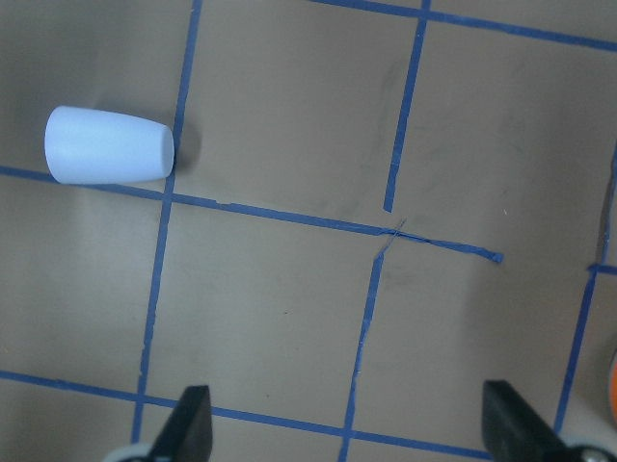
Operator: What gripper opening do I need for the cup?
(1) 16.8 inches
(2) 5.1 inches
(3) 2.8 inches
(4) 9.2 inches
Robot: 3
